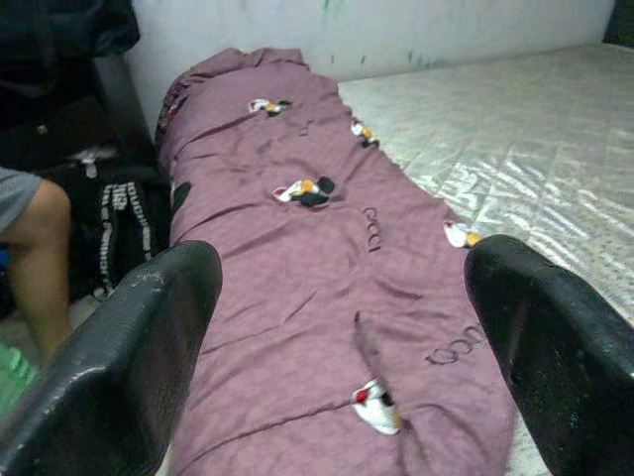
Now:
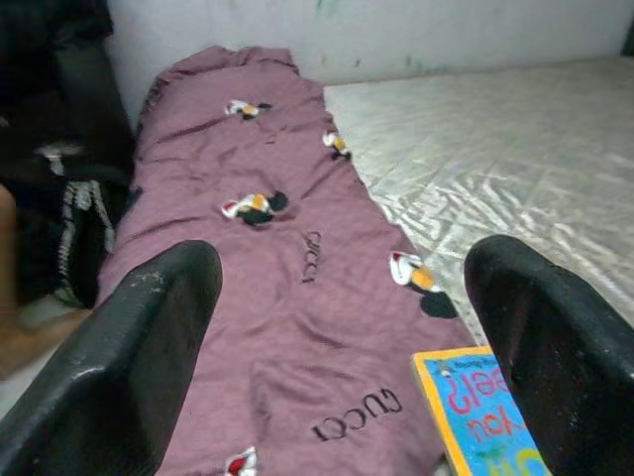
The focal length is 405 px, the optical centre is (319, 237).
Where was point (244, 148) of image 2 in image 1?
[278, 141]
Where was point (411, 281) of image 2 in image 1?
[467, 243]
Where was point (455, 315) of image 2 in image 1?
hidden
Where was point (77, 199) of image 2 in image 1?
[113, 201]
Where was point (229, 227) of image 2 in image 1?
[286, 210]
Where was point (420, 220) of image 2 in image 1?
[456, 195]
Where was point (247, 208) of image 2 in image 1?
[299, 192]
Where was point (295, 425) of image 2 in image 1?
[407, 360]
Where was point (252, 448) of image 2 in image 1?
[371, 382]
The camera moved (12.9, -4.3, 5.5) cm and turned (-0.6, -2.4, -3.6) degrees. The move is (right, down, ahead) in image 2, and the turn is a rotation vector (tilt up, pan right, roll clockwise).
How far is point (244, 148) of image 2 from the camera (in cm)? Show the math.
Match in image 1: (278, 141)
Lens distortion: small
Without the rotation = (278, 141) rotated by (0.6, 2.4, 3.6) degrees = (301, 135)
Shift in x = 301 − 244 = 57 px
Pixels from centre = 301 − 319 = -18 px
Depth = (focal length × move right − pixels from centre × move ahead) / shift = (405 × 12.9 − (-18) × 5.5) / 57 = (5224.5 − (-99)) / 57 = 5323.5 / 57 = 93.4 cm
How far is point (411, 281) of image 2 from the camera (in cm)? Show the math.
Match in image 1: (467, 243)
Lens distortion: small
Without the rotation = (467, 243) rotated by (0.6, 2.4, 3.6) degrees = (486, 249)
Shift in x = 486 − 411 = 75 px
Pixels from centre = 486 − 319 = 167 px
Depth = (focal length × move right − pixels from centre × move ahead) / shift = (405 × 12.9 − 167 × 5.5) / 75 = (5224.5 − 918.5) / 75 = 4306 / 75 = 57.4 cm
